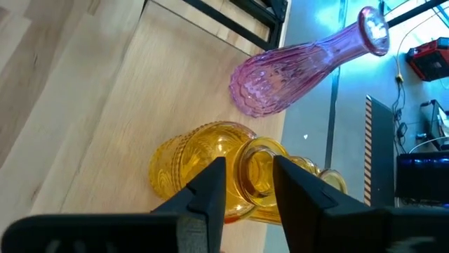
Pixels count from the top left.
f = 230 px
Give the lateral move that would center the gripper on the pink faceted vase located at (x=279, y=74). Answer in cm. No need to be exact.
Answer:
Right by 4 cm.
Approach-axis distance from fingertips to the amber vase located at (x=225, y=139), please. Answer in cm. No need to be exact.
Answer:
4 cm.
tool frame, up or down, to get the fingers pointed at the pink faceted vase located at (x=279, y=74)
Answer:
Up.
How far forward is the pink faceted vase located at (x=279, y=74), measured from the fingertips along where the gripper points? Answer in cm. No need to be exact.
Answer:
12 cm.
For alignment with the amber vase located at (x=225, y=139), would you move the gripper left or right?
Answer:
Left.
